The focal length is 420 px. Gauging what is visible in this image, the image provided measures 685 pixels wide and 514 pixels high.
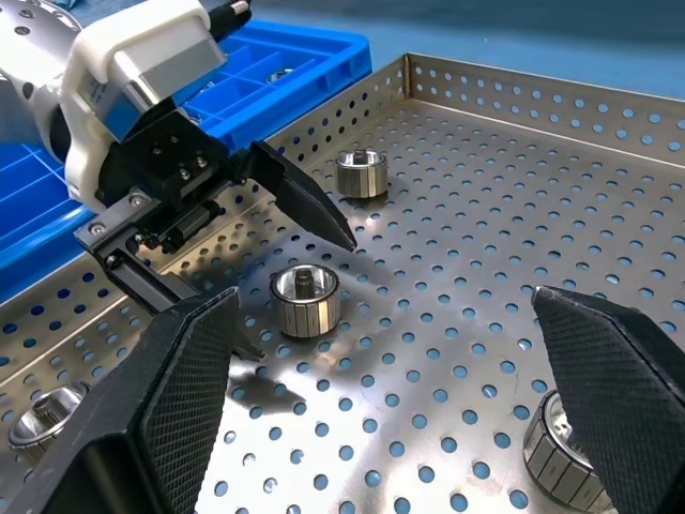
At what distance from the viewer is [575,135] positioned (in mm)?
320

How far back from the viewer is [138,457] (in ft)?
0.19

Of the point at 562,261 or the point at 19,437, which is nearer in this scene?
the point at 19,437

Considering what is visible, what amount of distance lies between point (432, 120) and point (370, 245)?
0.515 ft

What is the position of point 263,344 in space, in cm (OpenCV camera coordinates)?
(-4.0, 4.9, 23.7)

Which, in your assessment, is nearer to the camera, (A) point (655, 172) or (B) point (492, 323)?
(B) point (492, 323)

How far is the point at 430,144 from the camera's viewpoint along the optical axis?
1.127ft

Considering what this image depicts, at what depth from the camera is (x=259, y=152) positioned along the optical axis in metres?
0.23

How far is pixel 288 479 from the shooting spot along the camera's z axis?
0.19 meters

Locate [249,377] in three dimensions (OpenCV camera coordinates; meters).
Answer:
(-0.045, 0.064, 0.224)

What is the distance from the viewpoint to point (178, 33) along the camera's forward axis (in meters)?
0.14

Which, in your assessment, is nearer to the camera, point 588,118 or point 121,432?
point 121,432

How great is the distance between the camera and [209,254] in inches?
11.45

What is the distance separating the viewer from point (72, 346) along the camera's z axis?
9.88 inches

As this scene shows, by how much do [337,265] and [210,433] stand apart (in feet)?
0.63

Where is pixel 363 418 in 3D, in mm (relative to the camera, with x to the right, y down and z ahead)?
(14, 79, 205)

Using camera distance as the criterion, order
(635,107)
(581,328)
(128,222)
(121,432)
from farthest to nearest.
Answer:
(635,107) → (128,222) → (581,328) → (121,432)

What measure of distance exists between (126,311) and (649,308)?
30.1 cm

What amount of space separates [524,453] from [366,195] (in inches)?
7.13

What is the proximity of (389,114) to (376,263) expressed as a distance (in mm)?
178

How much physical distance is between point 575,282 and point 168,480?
0.24m

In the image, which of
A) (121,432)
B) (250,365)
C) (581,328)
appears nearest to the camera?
(121,432)

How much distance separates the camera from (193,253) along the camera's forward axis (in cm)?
29.3
